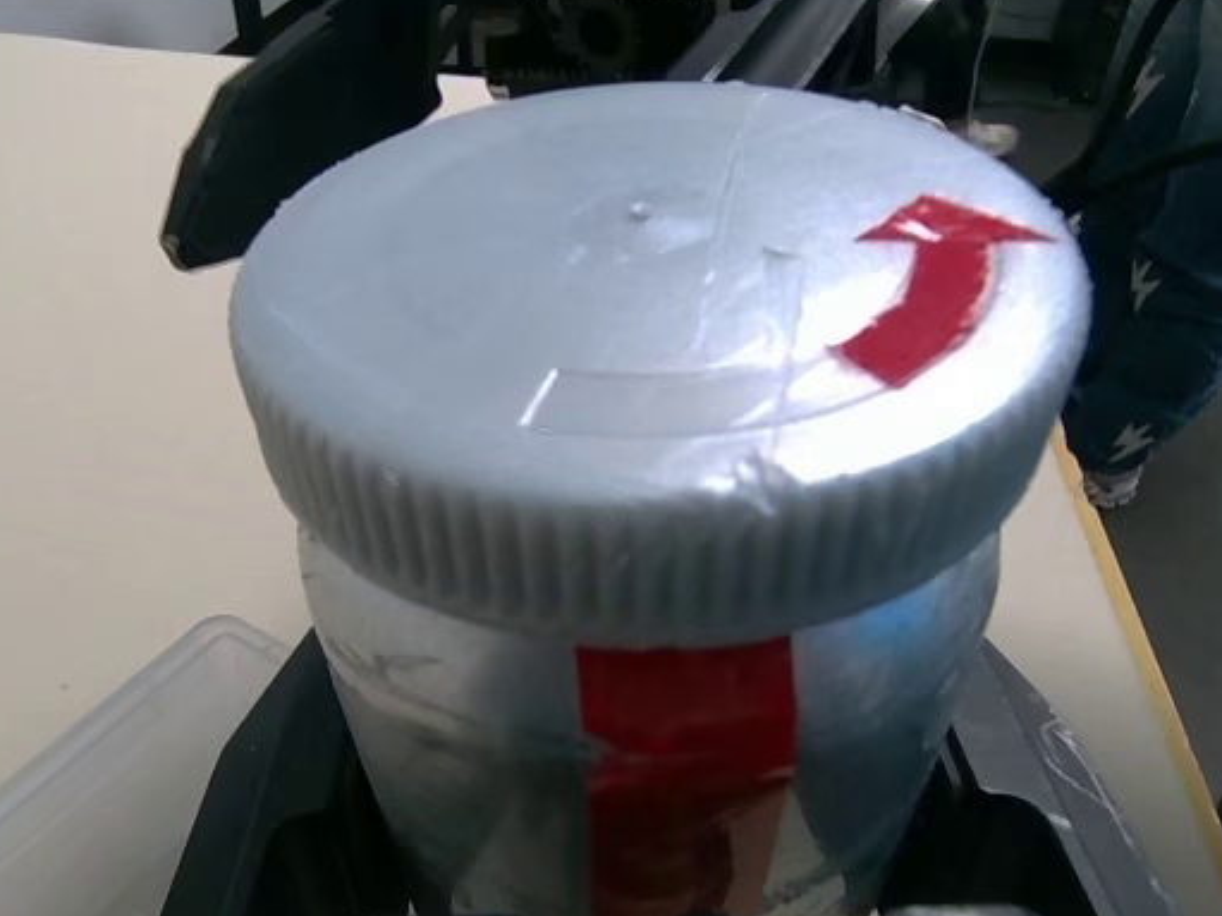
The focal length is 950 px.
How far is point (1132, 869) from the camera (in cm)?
7.2
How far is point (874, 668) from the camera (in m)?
0.065
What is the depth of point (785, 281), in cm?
6.4
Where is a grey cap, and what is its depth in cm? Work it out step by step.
Pixel: (661, 352)
Endpoints: (242, 381), (1083, 345)
Size in pixels = sqrt((1083 - 242)^2 + (381 - 345)^2) = 842 px
Actual size: about 5.5 cm
Depth = focal length * actual size / size in pixels = 950 * 5.5 / 842 = 6.2 cm
